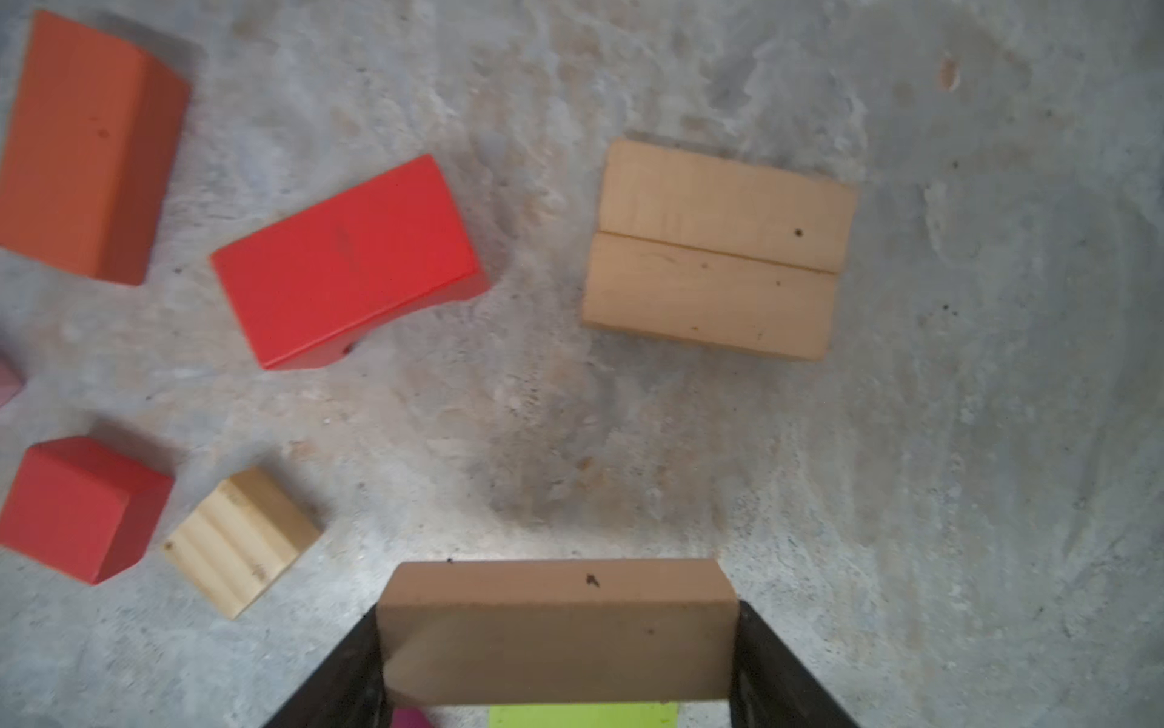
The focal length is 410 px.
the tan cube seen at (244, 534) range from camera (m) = 0.120
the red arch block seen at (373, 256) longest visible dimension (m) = 0.059
